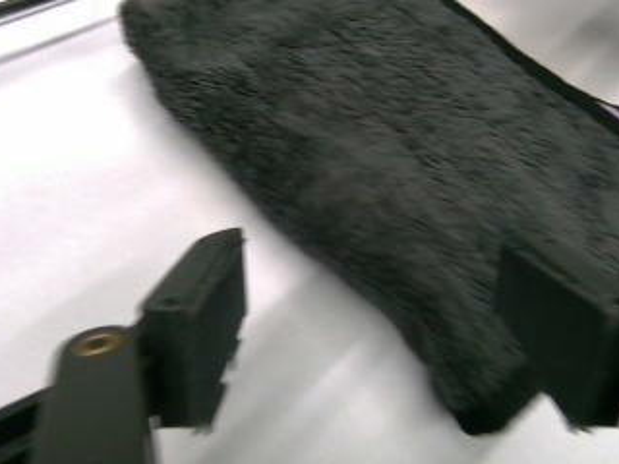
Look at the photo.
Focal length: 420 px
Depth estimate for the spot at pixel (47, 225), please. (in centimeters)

14.3 cm

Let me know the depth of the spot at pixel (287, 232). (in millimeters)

149 mm

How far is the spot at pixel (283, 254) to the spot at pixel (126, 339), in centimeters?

8.6 cm

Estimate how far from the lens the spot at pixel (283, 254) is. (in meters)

0.148 m

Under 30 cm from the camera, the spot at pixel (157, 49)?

yes

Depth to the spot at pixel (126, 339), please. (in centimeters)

6.5 cm

